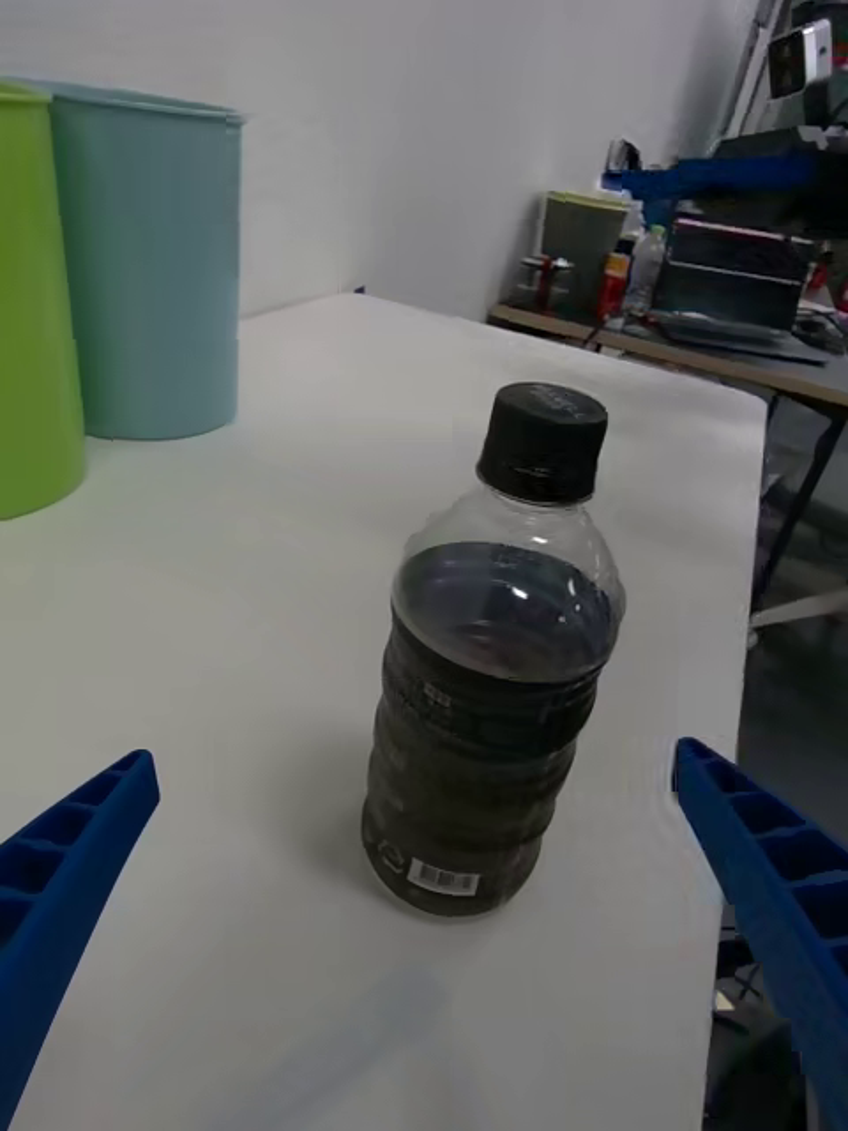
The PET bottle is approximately 2.5 in in width.
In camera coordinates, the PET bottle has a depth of 7.3 in.
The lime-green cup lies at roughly 15.1 in from the camera.
